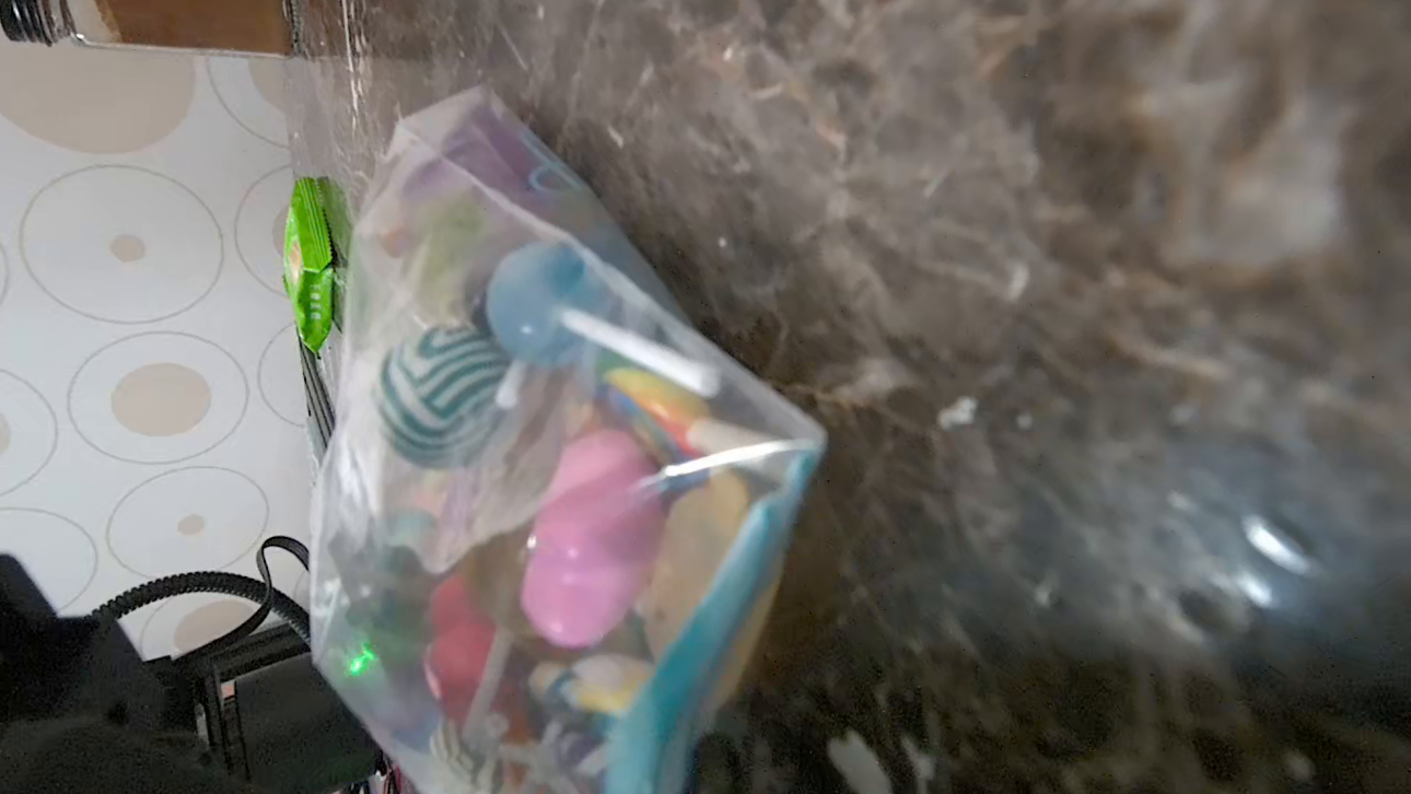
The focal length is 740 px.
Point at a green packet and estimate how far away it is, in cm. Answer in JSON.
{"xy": [312, 259], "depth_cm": 36.3}
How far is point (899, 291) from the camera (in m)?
0.07
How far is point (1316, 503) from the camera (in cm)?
4.4
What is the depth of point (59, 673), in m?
0.12
